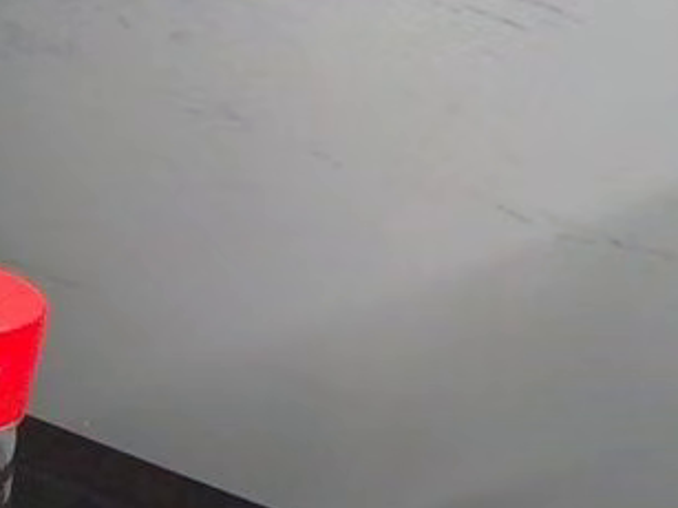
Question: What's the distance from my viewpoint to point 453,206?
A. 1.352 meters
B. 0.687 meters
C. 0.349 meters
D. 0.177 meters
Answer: B.

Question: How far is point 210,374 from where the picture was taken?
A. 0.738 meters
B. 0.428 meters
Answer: A.

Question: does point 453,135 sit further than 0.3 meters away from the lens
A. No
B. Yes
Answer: B.

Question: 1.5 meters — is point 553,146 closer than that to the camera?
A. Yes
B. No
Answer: A.

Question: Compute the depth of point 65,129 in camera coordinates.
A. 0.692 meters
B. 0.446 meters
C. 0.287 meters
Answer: A.

